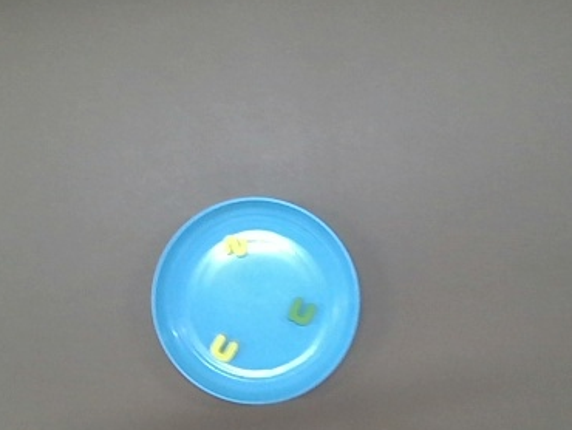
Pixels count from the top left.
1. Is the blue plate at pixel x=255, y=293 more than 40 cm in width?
No
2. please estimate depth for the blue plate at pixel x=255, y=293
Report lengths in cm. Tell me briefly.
The camera sees the blue plate at pixel x=255, y=293 at a depth of 59.1 cm.
